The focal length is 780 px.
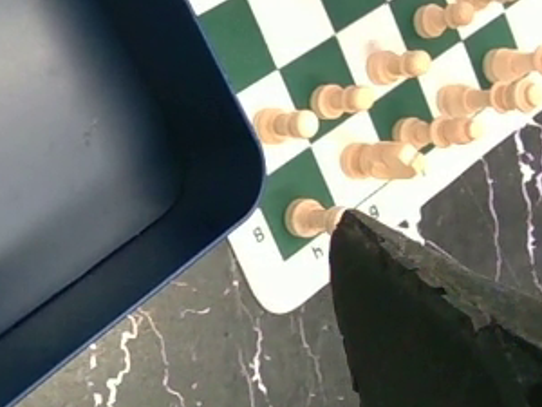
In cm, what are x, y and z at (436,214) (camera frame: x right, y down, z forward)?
(7.7, 0.4, 40.4)

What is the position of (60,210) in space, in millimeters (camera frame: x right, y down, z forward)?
(-78, 3, 283)

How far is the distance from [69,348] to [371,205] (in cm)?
18.2

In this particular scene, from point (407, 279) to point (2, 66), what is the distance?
19.7 cm

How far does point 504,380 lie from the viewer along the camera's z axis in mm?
92

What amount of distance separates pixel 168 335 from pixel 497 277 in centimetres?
19.4

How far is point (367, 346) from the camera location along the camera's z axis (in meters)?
0.134

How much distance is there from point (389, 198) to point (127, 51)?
150 millimetres

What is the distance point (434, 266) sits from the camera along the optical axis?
117mm

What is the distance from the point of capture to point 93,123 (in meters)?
0.289

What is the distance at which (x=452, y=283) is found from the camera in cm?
11.0

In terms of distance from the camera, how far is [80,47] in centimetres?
28.4

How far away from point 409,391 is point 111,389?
205mm

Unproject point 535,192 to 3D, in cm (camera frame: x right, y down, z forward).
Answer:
(13.6, -0.7, 44.9)

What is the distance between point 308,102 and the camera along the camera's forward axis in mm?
352

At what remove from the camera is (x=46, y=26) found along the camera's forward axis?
10.83 inches

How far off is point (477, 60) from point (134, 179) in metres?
0.204

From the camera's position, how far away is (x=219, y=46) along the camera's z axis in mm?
323
